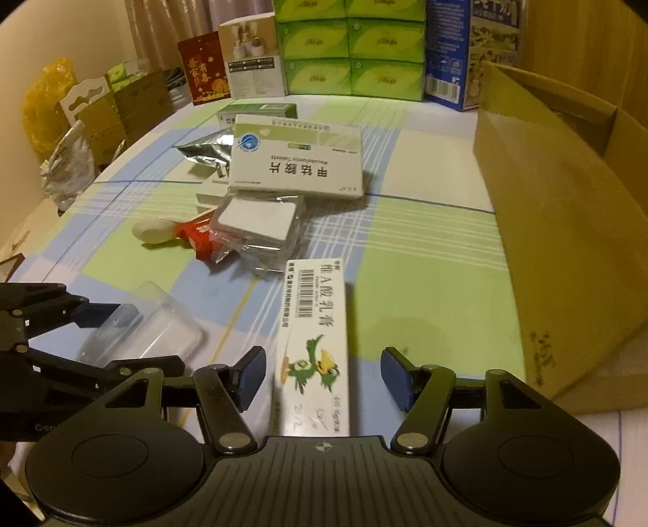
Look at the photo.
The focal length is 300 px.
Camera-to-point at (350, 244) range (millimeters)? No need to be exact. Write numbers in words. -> two hundred fifty-three millimetres
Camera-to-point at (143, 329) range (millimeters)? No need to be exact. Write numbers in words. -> two hundred eight millimetres
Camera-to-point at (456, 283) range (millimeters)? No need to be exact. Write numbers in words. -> two hundred seventeen millimetres
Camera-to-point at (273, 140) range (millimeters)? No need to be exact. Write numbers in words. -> two hundred forty-eight millimetres
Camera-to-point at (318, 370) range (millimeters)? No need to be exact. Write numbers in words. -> one hundred thirty-seven millimetres
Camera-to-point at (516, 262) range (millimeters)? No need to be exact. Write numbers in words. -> two hundred two millimetres
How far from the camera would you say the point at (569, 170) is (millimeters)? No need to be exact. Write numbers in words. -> one hundred fifteen millimetres
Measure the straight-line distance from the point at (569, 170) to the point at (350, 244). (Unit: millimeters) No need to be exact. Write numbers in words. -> one hundred seventy-nine millimetres
